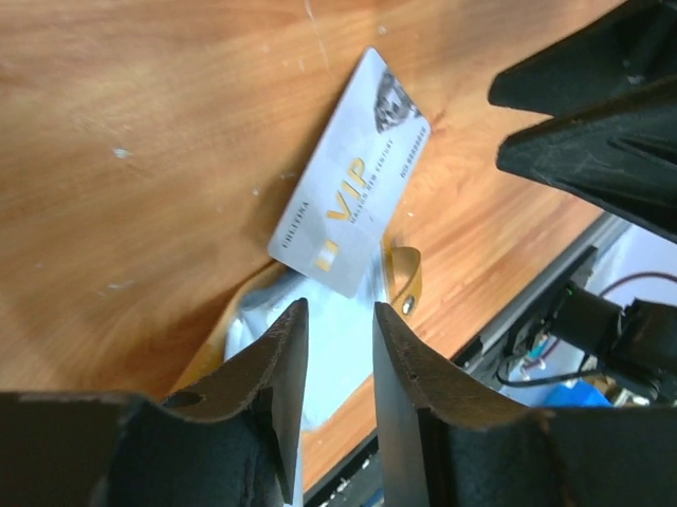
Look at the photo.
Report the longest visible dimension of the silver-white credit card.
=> 8.5 centimeters
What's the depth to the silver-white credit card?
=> 17.5 centimeters
